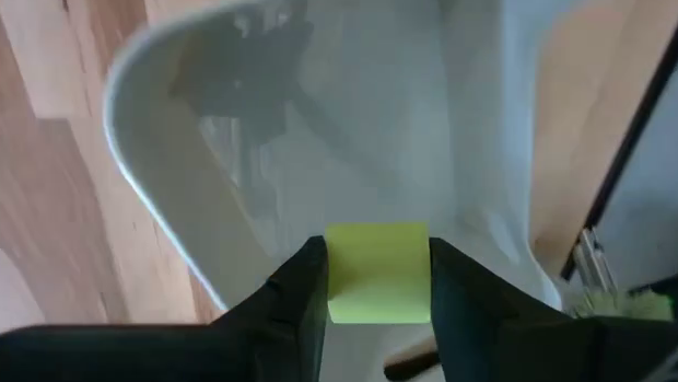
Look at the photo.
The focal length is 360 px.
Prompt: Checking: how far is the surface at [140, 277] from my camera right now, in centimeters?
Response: 17.7 centimeters

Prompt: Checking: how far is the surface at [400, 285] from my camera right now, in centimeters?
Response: 9.3 centimeters

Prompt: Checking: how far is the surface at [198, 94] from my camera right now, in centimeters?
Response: 14.2 centimeters

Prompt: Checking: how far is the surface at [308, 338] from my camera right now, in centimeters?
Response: 7.4 centimeters

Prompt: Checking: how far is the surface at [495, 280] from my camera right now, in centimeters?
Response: 7.6 centimeters

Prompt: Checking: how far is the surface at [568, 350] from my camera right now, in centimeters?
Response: 4.5 centimeters

